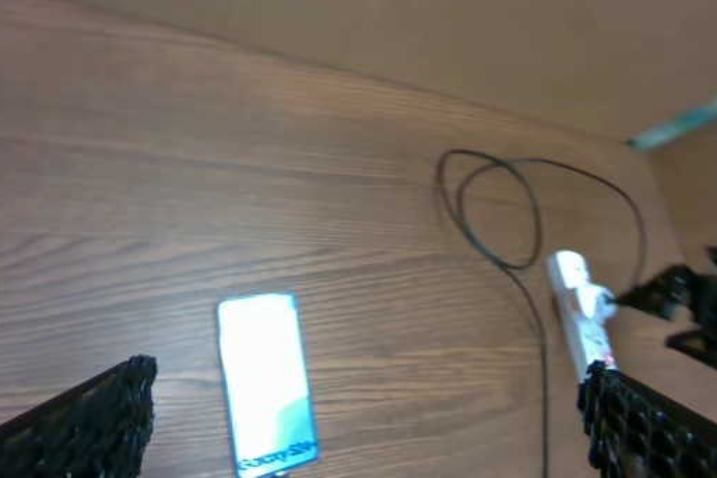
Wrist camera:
In this image, the phone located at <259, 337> sits on the gripper's left.
Looking down the gripper's axis, the fingertips are behind the phone by 267 millimetres.
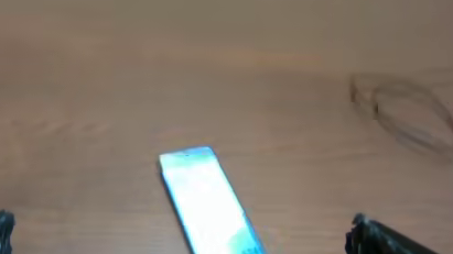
In this image, the phone located at <224, 243> sits on the gripper's right.
Looking down the gripper's axis, the fingertips are behind the phone located at <224, 243> by 205 millimetres.
